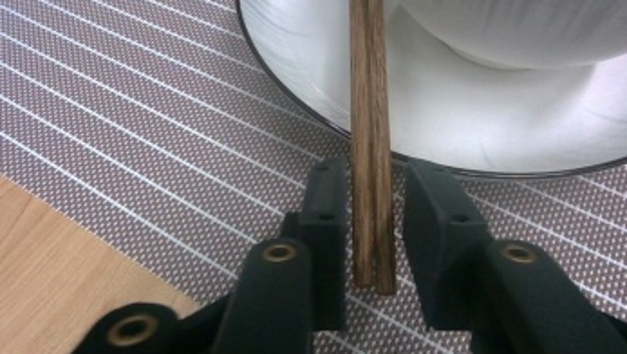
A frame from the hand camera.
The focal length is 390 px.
- Tell me if the spot at (591, 197) is farther away than the spot at (336, 163).
- yes
- The spot at (562, 116) is how far from the camera?
- The camera is 13.5 cm from the spot at (562, 116).
- Distance of the spot at (165, 179) from the lens?
- Somewhere near 14.9 cm.
